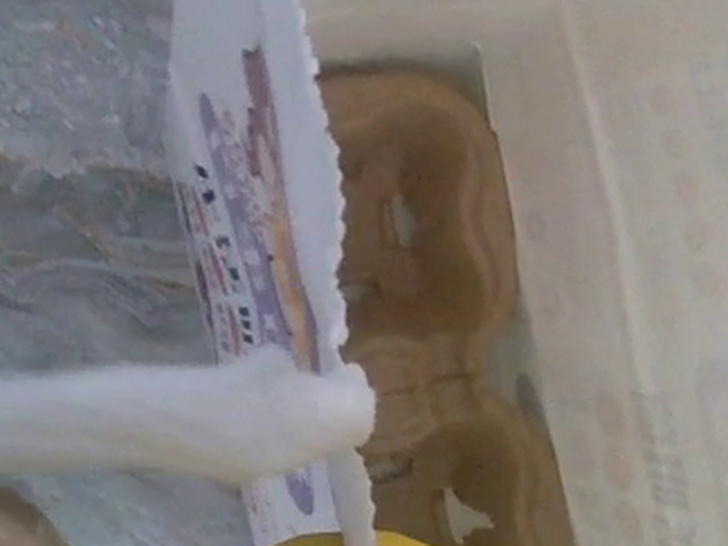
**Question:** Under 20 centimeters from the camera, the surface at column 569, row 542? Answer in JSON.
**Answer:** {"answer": false}

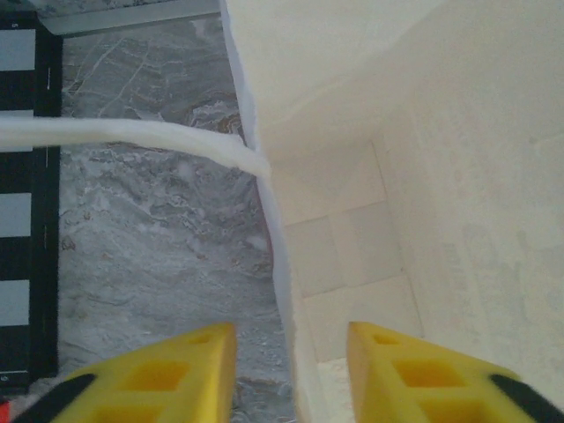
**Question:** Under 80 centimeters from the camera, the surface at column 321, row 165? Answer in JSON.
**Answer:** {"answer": true}

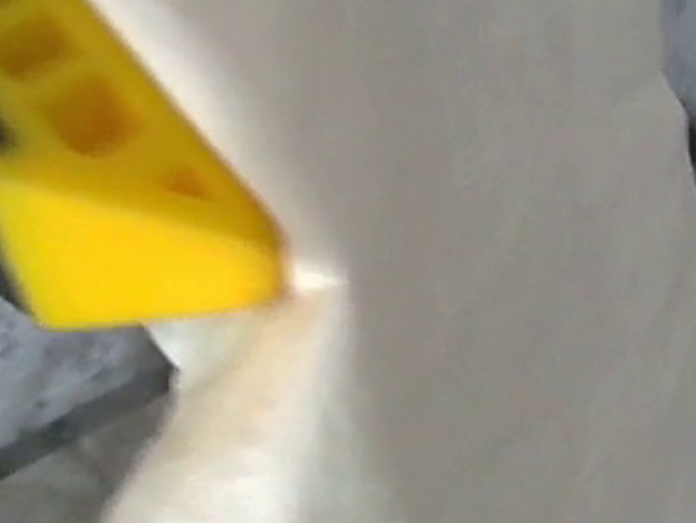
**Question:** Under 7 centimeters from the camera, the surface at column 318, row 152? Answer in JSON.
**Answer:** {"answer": false}

